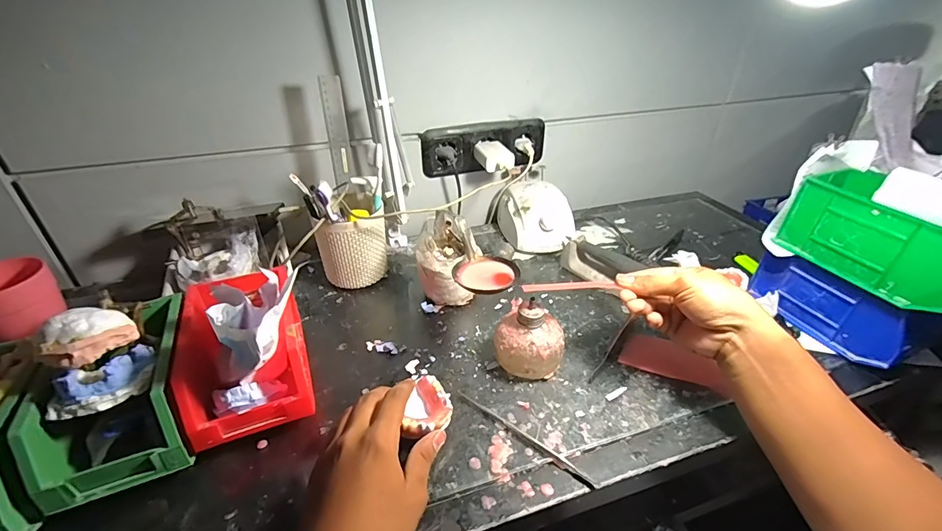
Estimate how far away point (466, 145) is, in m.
0.701
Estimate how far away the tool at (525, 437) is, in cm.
40.7
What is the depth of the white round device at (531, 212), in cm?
71.3
